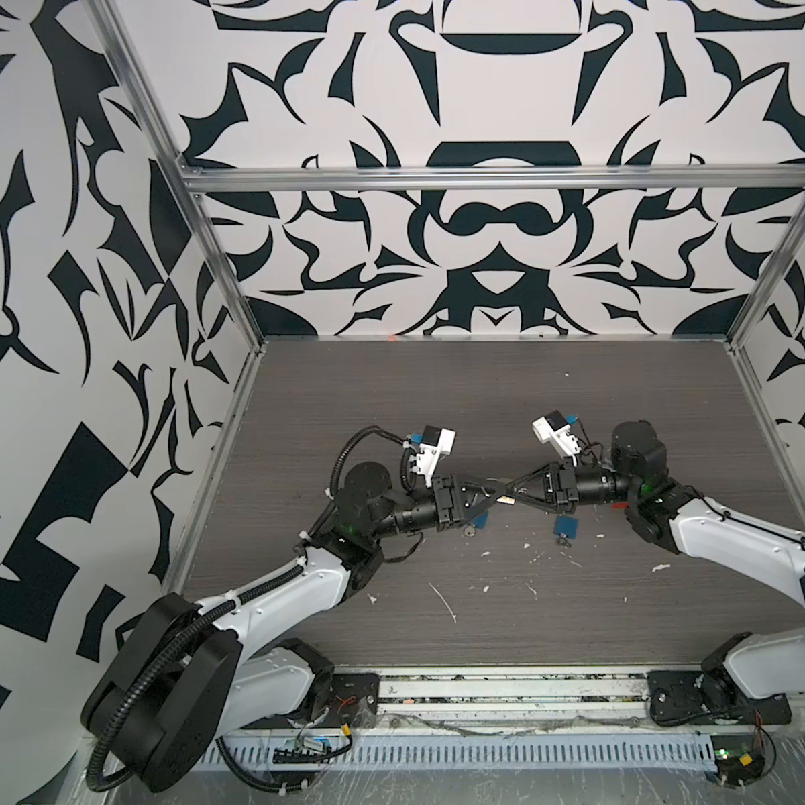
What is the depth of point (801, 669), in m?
0.538
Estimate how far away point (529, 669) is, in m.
0.792
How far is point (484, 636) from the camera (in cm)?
82.2
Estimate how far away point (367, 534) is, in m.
0.635
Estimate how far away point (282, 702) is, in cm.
60.7
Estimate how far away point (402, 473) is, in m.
0.683
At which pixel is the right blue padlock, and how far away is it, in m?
(567, 527), 0.941 m
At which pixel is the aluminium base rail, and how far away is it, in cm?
(410, 701), 76.6 cm
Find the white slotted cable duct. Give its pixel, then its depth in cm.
(450, 750), 71.9 cm
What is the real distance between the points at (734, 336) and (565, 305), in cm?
43.9
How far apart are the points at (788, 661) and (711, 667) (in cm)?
15.3
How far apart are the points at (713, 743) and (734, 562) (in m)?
0.357
